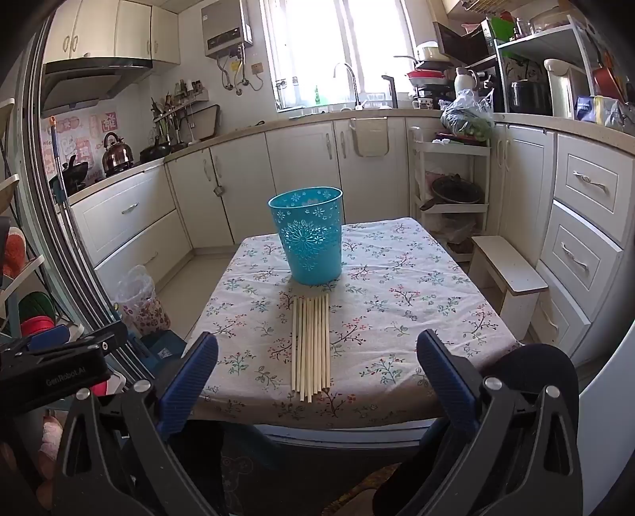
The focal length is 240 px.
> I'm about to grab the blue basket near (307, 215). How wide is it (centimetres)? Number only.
10.7
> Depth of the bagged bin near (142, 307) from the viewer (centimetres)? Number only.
86.2
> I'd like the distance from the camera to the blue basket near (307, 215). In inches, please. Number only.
15.0
